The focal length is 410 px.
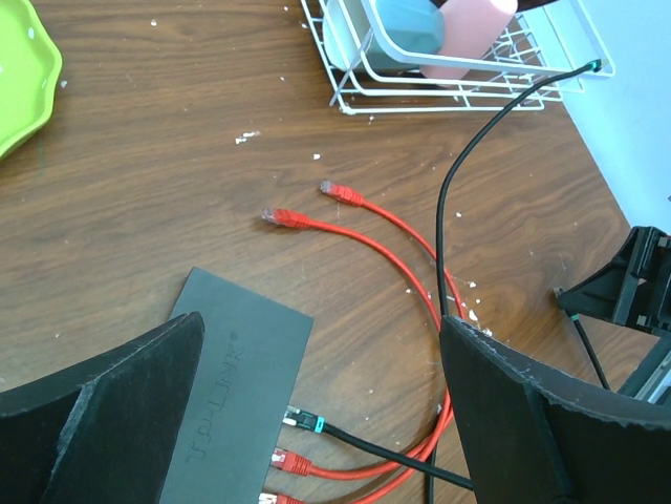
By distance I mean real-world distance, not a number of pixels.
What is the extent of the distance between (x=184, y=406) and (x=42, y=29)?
0.31m

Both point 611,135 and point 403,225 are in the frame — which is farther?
point 611,135

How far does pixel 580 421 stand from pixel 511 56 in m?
0.69

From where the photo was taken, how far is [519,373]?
91 millimetres

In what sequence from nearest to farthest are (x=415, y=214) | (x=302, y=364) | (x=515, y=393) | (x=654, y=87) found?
(x=515, y=393)
(x=302, y=364)
(x=415, y=214)
(x=654, y=87)

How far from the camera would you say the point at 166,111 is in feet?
1.12

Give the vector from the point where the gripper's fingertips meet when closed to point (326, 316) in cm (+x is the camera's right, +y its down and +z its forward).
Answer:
(-0.5, 2.8, 20.5)

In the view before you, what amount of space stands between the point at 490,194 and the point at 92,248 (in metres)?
0.43

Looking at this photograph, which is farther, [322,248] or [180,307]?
[322,248]

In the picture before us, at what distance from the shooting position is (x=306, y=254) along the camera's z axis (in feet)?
1.19

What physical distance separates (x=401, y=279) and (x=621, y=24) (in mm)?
608

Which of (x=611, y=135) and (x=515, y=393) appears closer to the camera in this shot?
(x=515, y=393)

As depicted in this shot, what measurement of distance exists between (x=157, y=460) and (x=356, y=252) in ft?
0.95

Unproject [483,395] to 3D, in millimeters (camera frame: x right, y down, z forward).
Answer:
(36, 36, 104)

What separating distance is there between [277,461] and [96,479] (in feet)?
0.72

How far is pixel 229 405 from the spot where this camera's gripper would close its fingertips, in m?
0.16

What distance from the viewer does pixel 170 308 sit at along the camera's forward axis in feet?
0.97

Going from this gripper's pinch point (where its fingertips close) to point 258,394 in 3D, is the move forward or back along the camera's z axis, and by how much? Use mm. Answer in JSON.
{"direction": "forward", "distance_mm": 133}

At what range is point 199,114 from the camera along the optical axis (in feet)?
1.17

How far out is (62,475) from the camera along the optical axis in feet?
0.24

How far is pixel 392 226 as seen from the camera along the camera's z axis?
1.379ft

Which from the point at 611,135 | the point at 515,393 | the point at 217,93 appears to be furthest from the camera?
the point at 611,135

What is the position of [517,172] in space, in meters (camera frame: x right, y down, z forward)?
(0.240, -0.113, 0.559)

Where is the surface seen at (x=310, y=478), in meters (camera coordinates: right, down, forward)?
(-0.024, 0.167, 0.304)

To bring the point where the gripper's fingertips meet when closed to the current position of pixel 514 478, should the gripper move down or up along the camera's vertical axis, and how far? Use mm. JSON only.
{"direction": "down", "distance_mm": 23}

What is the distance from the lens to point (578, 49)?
0.71 metres

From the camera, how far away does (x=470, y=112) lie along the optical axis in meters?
0.55
